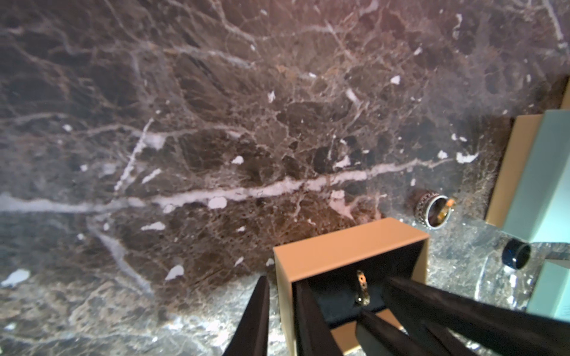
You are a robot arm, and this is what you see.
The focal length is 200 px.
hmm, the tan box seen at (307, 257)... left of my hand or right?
right
